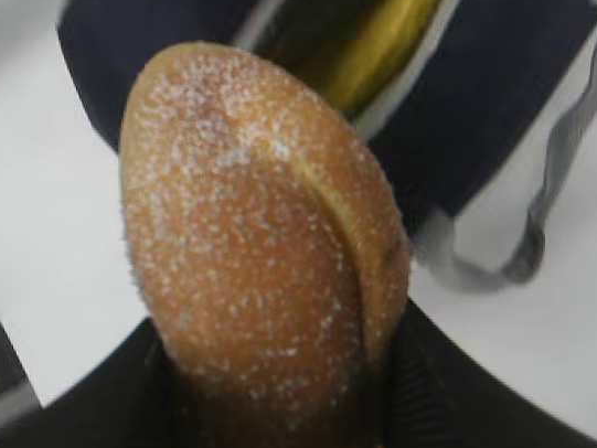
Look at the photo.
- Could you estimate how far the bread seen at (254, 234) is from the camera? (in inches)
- approximately 3.2 inches
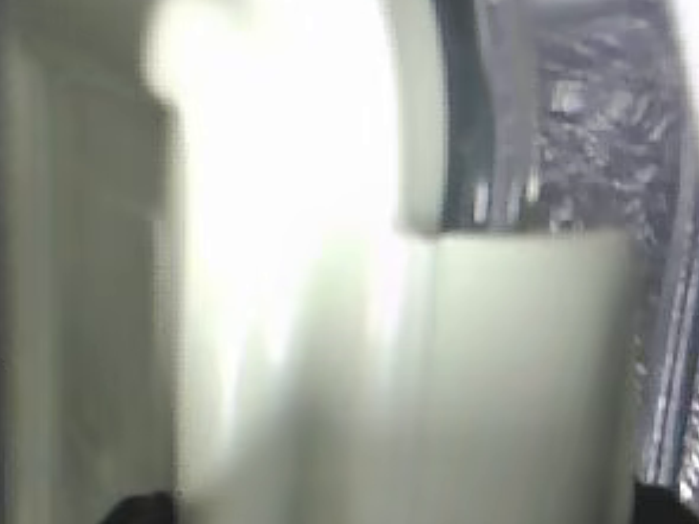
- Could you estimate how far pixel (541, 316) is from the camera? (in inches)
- approximately 3.6 inches
